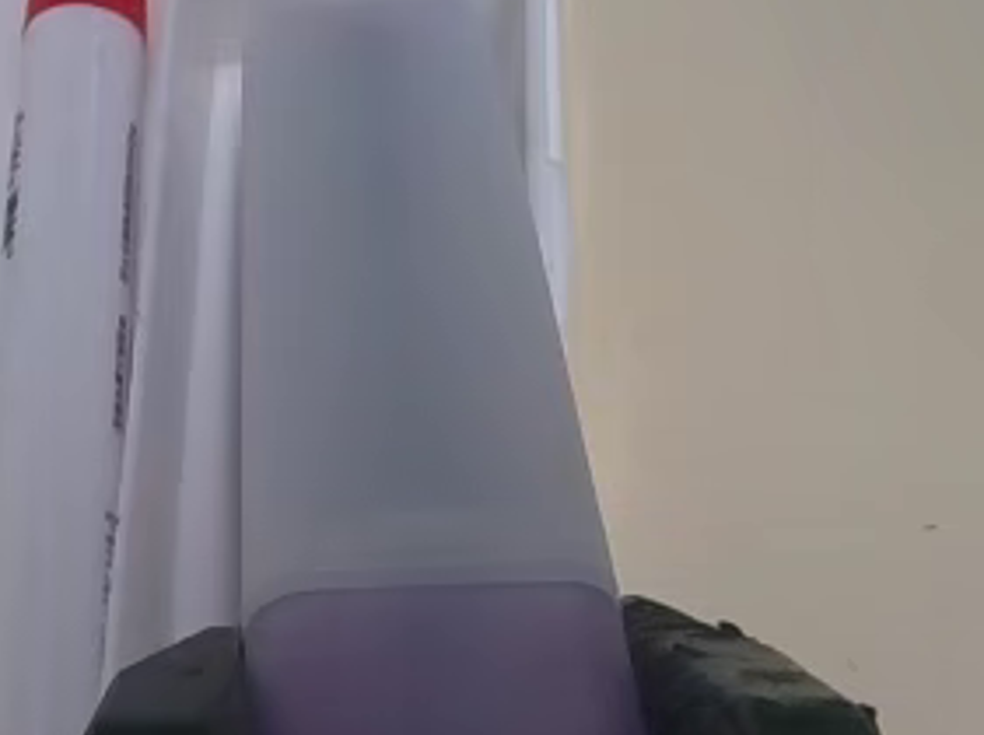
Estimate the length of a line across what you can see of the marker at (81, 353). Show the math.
Actual span: about 1.3 cm
Edges: (1, 349), (130, 357)
Span in pixels = sqrt((130 - 1)^2 + (357 - 349)^2) = 129 px
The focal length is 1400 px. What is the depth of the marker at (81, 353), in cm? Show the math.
Distance = focal length * actual span / span in pixels = 1400 * 1.3 / 129 = 14.1 cm
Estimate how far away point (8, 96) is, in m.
0.156
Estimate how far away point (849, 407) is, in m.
0.136
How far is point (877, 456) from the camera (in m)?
0.133
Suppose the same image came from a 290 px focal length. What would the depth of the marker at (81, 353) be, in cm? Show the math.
Distance = focal length * actual span / span in pixels = 290 * 1.3 / 129 = 2.9 cm
